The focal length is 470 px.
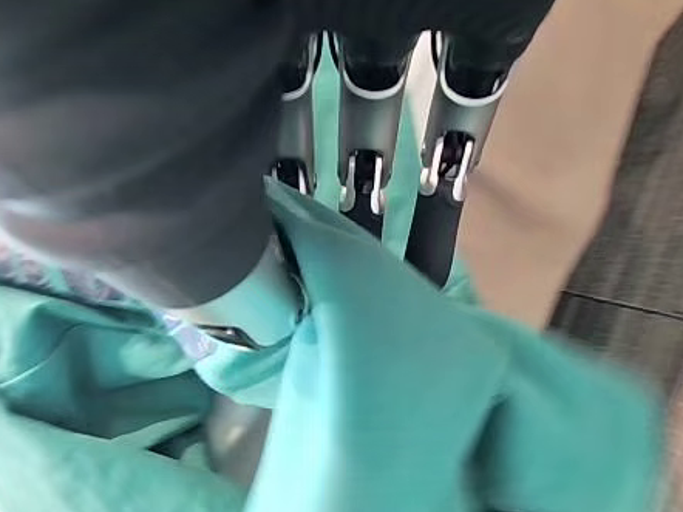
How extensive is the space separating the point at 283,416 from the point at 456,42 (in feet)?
0.239

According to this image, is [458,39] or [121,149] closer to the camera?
[121,149]

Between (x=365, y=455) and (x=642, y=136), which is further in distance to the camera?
(x=642, y=136)

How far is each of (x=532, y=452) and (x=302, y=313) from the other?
0.174 feet

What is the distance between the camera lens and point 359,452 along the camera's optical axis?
75 mm

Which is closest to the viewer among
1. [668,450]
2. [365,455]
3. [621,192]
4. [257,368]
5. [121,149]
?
[121,149]

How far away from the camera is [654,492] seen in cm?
10.4

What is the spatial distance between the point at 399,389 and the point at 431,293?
0.065ft

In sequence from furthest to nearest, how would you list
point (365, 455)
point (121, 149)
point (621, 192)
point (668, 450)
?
point (621, 192)
point (668, 450)
point (365, 455)
point (121, 149)

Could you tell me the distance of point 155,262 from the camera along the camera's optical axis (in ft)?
0.216

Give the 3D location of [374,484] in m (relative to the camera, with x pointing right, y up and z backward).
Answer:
(0.006, -0.038, -0.075)

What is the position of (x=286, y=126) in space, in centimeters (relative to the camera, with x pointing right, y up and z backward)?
(-1.3, 3.1, -11.4)

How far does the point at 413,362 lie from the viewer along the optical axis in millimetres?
81

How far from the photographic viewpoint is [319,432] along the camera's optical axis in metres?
0.076

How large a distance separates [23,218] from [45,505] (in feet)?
0.670

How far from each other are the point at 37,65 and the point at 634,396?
0.122m

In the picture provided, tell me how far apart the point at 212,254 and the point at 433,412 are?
46 millimetres

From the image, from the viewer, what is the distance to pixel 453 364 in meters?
0.082

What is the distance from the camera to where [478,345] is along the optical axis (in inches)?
3.34

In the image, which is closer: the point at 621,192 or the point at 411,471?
the point at 411,471

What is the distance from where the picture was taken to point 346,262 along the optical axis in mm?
82

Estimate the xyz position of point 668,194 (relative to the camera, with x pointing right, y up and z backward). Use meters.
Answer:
(0.362, 0.067, -0.533)

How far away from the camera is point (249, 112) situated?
5.8 centimetres
